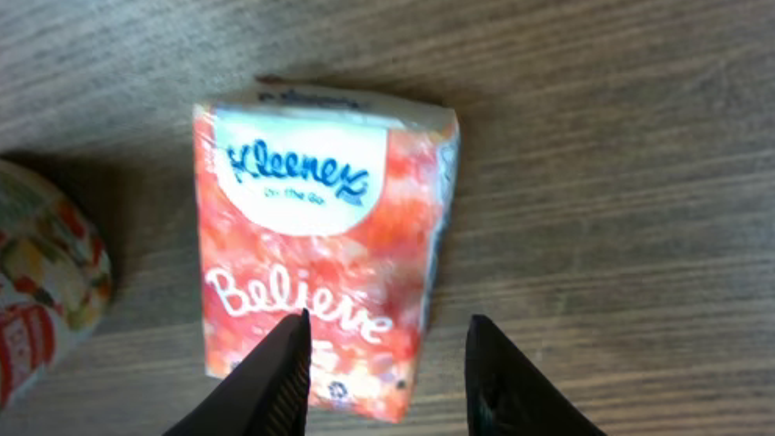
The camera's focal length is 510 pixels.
For alignment with the red-and-white Kleenex tissue pack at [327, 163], the direction of travel is left.
Depth-wise, along the approach, the red-and-white Kleenex tissue pack lies in front of the fingers by twenty-one millimetres.
In the camera picture, the jaws need to travel toward the red-and-white Kleenex tissue pack by going up.
